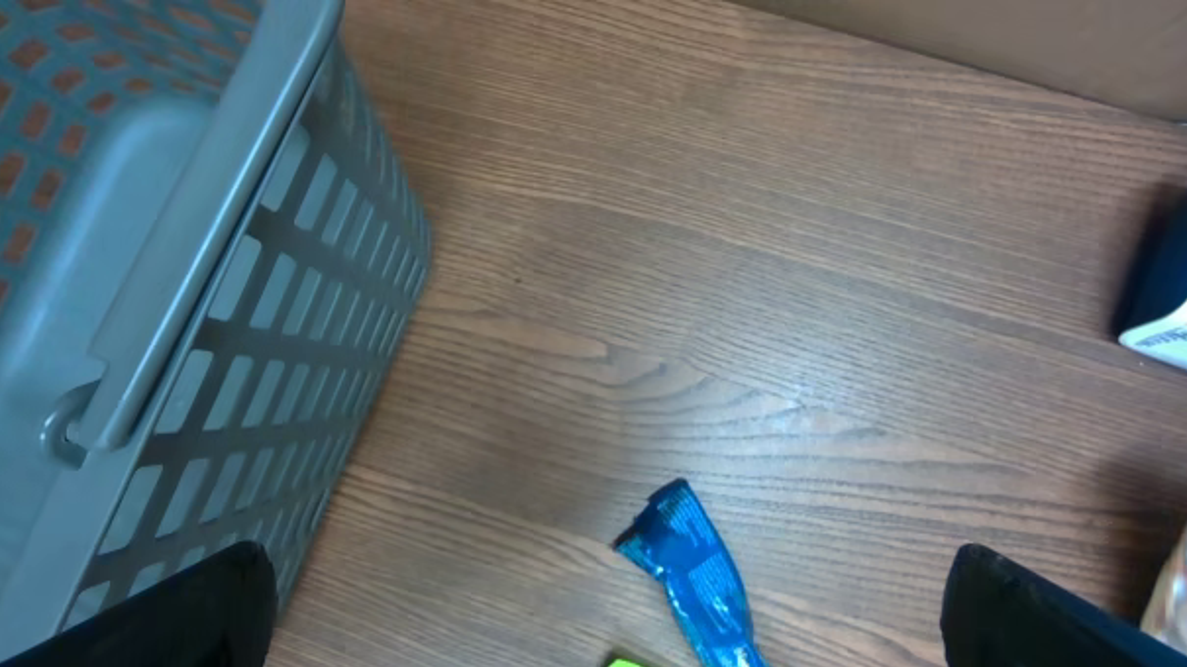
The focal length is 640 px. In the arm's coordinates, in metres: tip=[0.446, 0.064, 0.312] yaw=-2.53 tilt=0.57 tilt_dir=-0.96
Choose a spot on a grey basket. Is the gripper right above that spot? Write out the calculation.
Grey basket: pixel (165, 295)
Where the gripper would land: (596, 465)
Error right in the image ≈ -0.102 m
Error up in the image ≈ 0.052 m
Image right, in the arm's axes = (cos(yaw), sin(yaw)) = (cos(-2.53), sin(-2.53)) = (-0.819, -0.574)
Image up, in the arm's axes = (-sin(yaw), cos(yaw)) = (0.574, -0.819)
Move = error right * image right + error up * image up = -0.102 * (-0.819, -0.574) + 0.052 * (0.574, -0.819) = (0.113, 0.016) m
Target = tip + move = (0.446, 0.064) + (0.113, 0.016) = (0.559, 0.080) m
Length of the move = sqrt(0.113^2 + 0.016^2) = 0.114 m
Lined up (within 0.02 m)? 0.114 >= 0.02, so no
